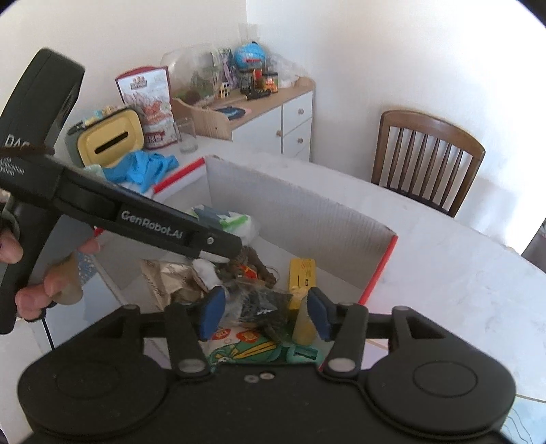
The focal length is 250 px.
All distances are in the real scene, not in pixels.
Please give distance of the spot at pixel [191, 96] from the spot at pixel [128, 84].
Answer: 263 millimetres
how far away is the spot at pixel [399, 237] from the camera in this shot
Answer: 372 millimetres
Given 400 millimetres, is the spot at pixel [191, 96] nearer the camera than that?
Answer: no
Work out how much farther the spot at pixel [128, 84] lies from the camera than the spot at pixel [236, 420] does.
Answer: 469 millimetres
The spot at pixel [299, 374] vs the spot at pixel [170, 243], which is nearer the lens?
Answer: the spot at pixel [299, 374]
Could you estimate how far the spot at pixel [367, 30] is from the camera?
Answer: 703 millimetres
